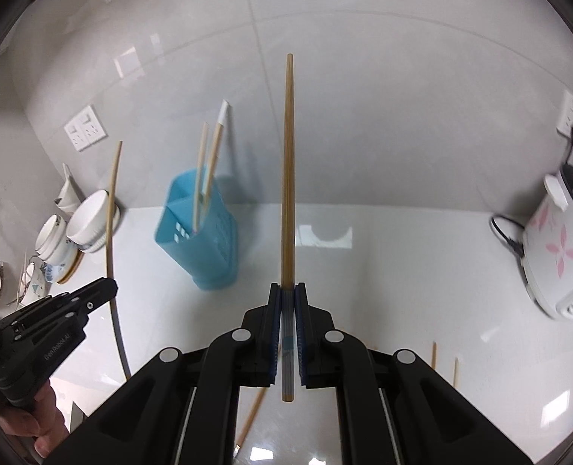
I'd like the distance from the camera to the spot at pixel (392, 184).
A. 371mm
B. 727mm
A
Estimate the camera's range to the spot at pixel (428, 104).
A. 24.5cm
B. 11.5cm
A
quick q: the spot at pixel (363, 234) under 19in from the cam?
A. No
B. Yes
B
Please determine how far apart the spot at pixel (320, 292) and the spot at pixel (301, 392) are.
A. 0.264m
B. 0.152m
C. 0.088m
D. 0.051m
B
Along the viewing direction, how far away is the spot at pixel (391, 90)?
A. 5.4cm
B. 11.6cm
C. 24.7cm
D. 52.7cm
C
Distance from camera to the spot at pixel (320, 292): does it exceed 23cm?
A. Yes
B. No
A
